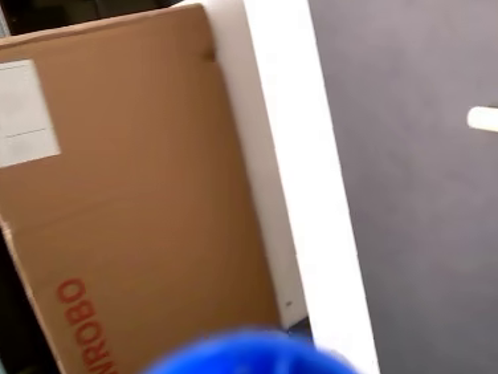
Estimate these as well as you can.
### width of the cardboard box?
0.219 meters

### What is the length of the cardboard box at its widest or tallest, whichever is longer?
0.326 meters

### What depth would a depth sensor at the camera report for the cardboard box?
0.419 meters

